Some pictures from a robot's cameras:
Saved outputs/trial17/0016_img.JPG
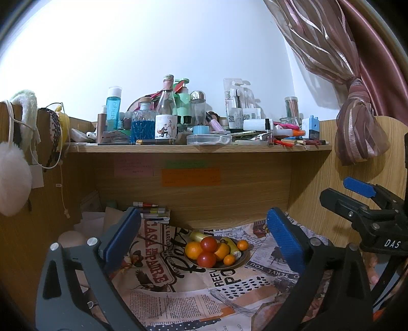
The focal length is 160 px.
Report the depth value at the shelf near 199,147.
31.0 cm, roughly.
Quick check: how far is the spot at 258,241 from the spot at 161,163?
It comes to 45.0 cm.
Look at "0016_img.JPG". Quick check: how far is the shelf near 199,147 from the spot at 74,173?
My estimate is 37.0 cm.
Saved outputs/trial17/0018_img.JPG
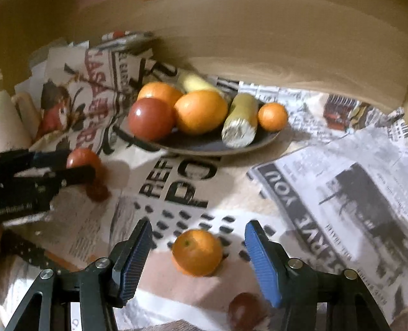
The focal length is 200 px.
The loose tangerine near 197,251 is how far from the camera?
11.5 cm.
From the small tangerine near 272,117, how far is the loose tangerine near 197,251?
It comes to 16.4 cm.
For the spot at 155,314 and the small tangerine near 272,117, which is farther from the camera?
It would be the small tangerine near 272,117.
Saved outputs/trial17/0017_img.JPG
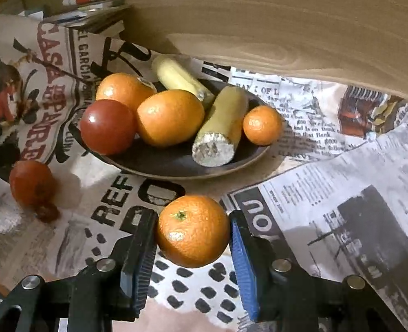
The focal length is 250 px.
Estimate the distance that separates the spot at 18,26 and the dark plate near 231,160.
It comes to 34.3 cm.
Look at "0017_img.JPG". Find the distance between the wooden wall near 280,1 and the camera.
It's 25.6 cm away.
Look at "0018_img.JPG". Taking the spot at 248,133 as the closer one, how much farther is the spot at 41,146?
Depth difference is 5.8 cm.
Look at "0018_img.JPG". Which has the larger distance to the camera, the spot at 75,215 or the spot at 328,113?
The spot at 328,113.
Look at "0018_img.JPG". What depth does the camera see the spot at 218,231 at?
15.3 cm, roughly.
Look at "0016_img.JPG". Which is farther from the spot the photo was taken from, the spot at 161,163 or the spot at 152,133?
The spot at 161,163, I'd say.
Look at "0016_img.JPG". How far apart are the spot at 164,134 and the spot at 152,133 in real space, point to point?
Around 3.3 cm, point to point.
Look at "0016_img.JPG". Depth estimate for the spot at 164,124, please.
Estimated at 32.2 cm.
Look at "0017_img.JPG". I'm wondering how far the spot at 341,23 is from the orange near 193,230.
Somewhere around 30.7 cm.
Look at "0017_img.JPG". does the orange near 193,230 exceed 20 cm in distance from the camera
no
